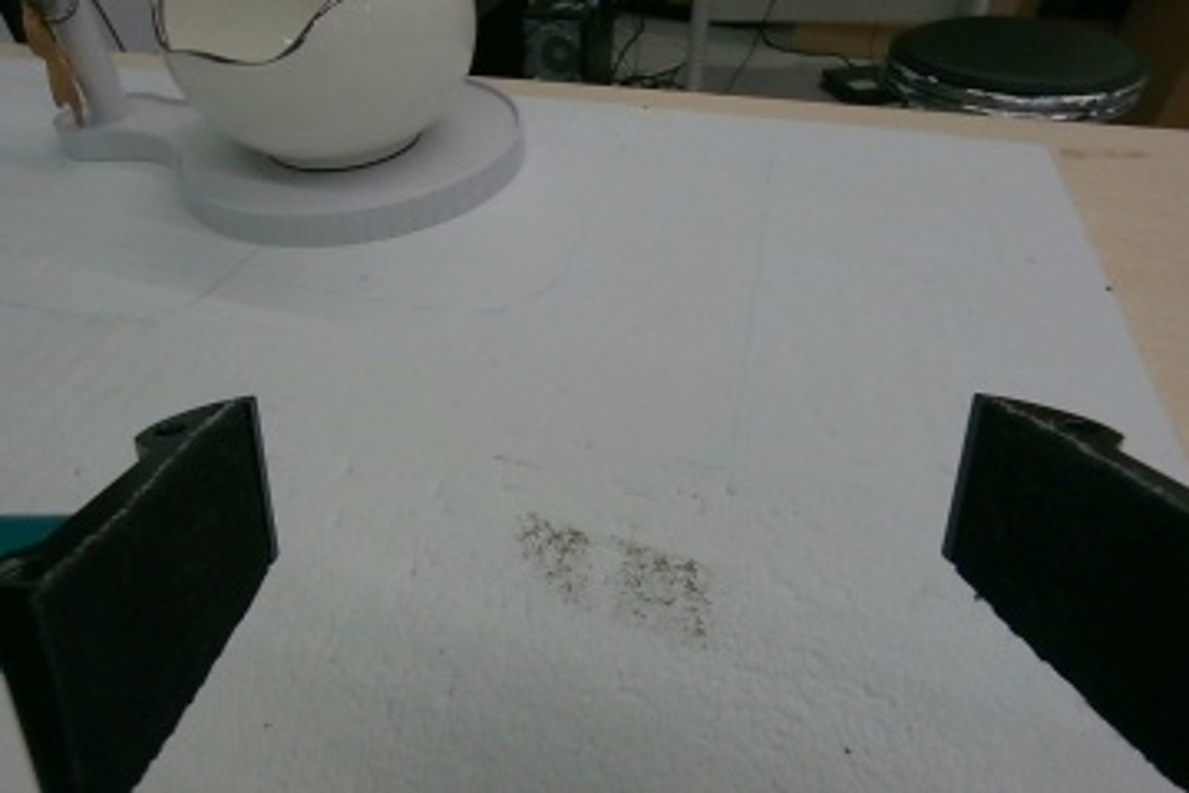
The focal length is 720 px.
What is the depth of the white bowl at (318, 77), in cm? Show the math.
Actual size: about 11.3 cm
Edge pixels: (180, 84), (460, 84)
Size in pixels = 460 - 180 = 280 px
Depth = focal length * actual size / size in pixels = 720 * 11.3 / 280 = 29.1 cm
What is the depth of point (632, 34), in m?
2.096
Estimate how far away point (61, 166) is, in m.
0.370
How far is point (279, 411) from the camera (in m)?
0.228
